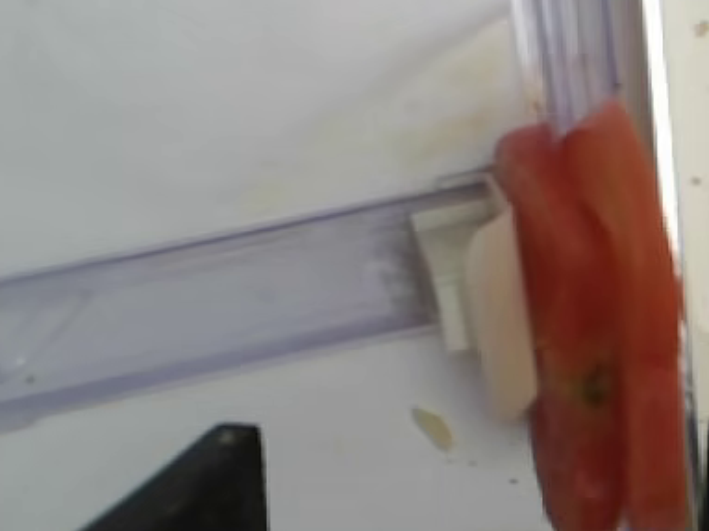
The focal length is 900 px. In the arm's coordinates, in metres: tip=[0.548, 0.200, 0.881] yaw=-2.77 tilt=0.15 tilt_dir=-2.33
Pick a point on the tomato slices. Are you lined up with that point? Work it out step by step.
Tomato slices: at (598, 322)
Going straight down, the gripper lands at: (439, 325)
Gap right in the picture ≈ 0.028 m
Gap up in the picture ≈ 0.005 m
Picture right, in the arm's axes = (cos(yaw), sin(yaw)) = (cos(-2.77), sin(-2.77)) = (-0.932, -0.363)
Picture up, in the arm's axes = (-sin(yaw), cos(yaw)) = (0.363, -0.932)
Move = gap right * picture right + gap up * picture up = 0.028 * (-0.932, -0.363) + 0.005 * (0.363, -0.932) = (-0.024, -0.015) m
New position = tip + move = (0.548, 0.200) + (-0.024, -0.015) = (0.524, 0.185) m
Length of the move = sqrt((-0.024)^2 + (-0.015)^2) = 0.028 m
Lined up (within 0.02 m)? 0.028 >= 0.02, so no
